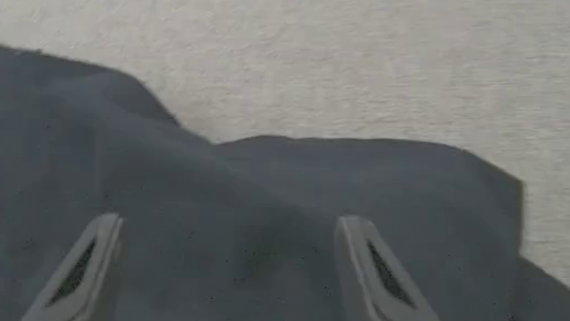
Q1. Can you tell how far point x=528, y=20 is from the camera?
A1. 287 mm

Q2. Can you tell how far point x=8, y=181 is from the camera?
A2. 221 mm

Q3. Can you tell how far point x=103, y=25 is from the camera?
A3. 296 mm

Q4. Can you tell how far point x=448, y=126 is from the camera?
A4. 244 mm

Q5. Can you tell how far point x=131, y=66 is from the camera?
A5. 273 mm

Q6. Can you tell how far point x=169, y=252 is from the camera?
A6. 184 mm

